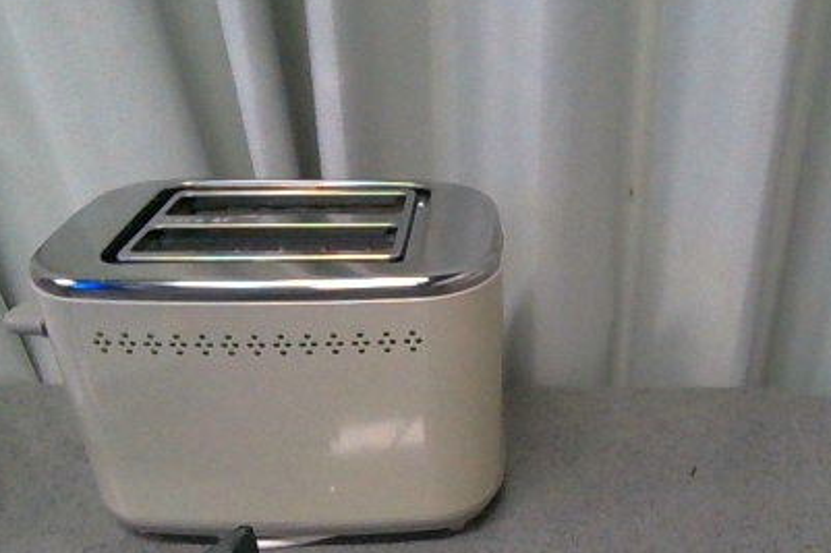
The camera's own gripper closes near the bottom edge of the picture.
To center on the toaster seen at (x=276, y=348), the arm must translate left.
The along-axis distance from the fingertips to the toaster seen at (x=276, y=348) works out to 296 millimetres.
